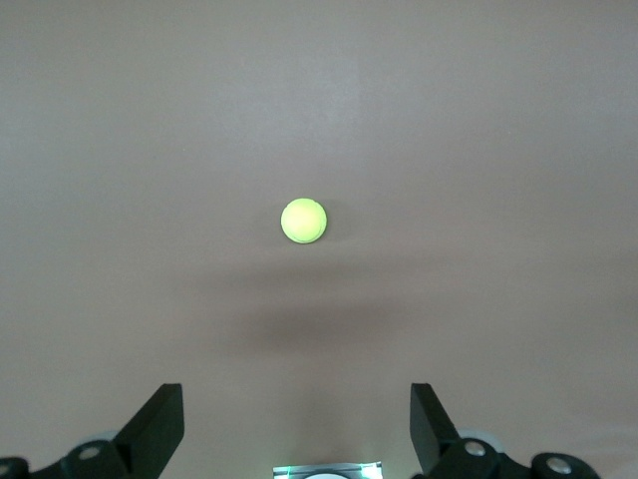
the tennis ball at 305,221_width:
68 millimeters
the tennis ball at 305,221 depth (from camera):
543 millimeters
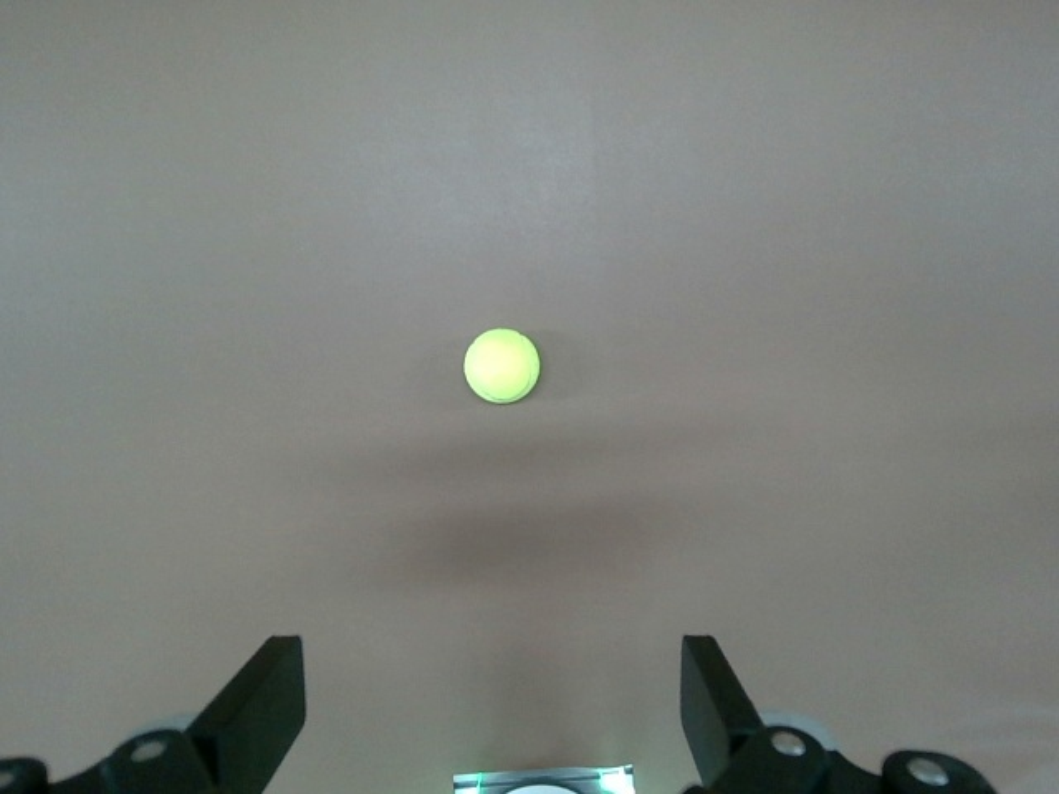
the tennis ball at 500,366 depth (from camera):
543 millimeters
